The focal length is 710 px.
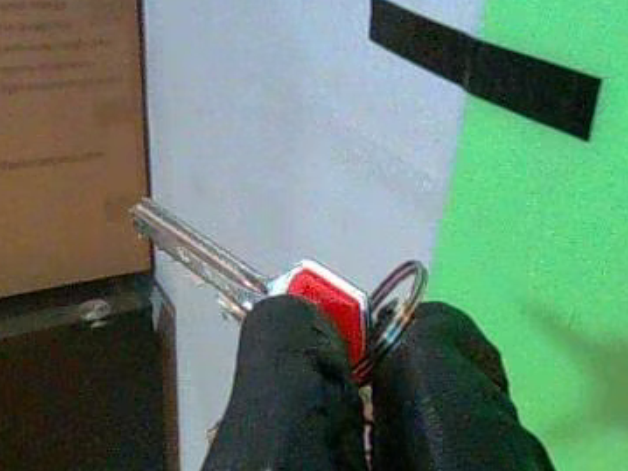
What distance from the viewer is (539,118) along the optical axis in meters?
0.220

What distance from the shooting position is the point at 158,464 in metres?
0.686

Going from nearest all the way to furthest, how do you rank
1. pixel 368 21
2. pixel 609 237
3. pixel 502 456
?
pixel 502 456, pixel 609 237, pixel 368 21

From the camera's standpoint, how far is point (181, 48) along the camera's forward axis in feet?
1.590

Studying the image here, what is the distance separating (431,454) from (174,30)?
0.467 meters

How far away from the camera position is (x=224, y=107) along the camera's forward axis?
44.0cm

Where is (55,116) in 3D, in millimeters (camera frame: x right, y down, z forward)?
(-194, -89, 534)

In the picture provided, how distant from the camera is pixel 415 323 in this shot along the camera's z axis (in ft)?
0.301

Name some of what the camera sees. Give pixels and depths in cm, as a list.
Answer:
- silver key (214,258): 11.7 cm

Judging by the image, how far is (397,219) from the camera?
29.9 centimetres

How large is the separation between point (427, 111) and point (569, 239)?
7.9 cm

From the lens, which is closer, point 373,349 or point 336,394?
point 336,394

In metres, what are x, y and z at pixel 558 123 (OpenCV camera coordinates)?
(0.073, -0.033, 0.214)

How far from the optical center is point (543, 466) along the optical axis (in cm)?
6.8

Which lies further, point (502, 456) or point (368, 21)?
point (368, 21)

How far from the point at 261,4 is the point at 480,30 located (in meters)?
0.168

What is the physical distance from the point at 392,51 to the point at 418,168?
0.155 feet

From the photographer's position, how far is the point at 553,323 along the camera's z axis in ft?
0.750
